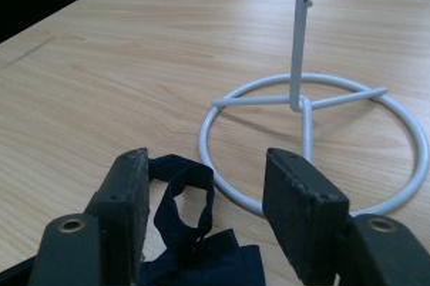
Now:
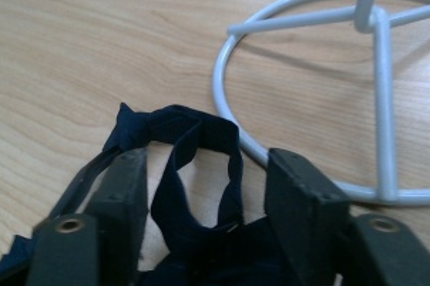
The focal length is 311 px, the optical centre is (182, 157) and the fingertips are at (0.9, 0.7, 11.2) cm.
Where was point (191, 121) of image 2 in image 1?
[182, 166]
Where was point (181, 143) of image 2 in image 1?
[174, 180]
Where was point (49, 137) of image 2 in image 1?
[77, 174]
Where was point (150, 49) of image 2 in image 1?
[154, 112]
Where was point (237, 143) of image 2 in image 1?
[212, 181]
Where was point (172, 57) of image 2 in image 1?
[171, 120]
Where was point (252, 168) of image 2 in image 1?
[223, 200]
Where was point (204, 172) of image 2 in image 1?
[190, 203]
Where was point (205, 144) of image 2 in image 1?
[191, 182]
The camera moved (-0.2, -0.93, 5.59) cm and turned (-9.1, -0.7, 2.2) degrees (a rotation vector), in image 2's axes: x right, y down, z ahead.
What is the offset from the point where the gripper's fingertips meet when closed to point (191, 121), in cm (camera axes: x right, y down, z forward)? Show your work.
In image 1: (182, 166)
Lens distortion: small
With the camera's turn undone = (182, 166) rotated by (9.1, 0.7, -2.2) degrees = (185, 116)
Shift in x = 185 − 191 = -6 px, too small to triangulate
Depth by eye ≈ 11.8 cm
Right of the camera = (x − centre x) × depth ÷ focal length = (191 − 182) × 11.8 ÷ 311 = 0.3 cm
Down from the camera = (y − centre y) × depth ÷ focal length = (121 − 157) × 11.8 ÷ 311 = -1.4 cm
From the fingertips = (right, down, depth) − fingertips = (0.3, -1.4, 11.8) − (0.9, 0.7, 11.2) = (-0.6, -2.1, 0.6) cm
Between the fingers? maybe
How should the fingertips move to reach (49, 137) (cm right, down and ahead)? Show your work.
In image 1: (77, 174)
Lens distortion: small
With the camera's turn undone = (77, 174) rotated by (9.1, 0.7, -2.2) degrees = (81, 128)
Shift in x = 81 − 49 = 32 px
Pixels from centre = 81 − 182 = -101 px
Depth = (focal length × move right − pixels from centre × move ahead) ÷ shift = (311 × (-0.2) − (-101) × 5.59) ÷ 32 = (-62.2 − (-564.59)) ÷ 32 = 502.39 ÷ 32 = 15.7 cm
Right of the camera = (x − centre x) × depth ÷ focal length = (49 − 182) × 15.7 ÷ 311 = -6.7 cm
Down from the camera = (y − centre y) × depth ÷ focal length = (137 − 157) × 15.7 ÷ 311 = -1.0 cm
From the fingertips = (right, down, depth) − fingertips = (-6.7, -1.0, 15.7) − (0.9, 0.7, 11.2) = (-7.6, -1.7, 4.5) cm
Between the fingers? no
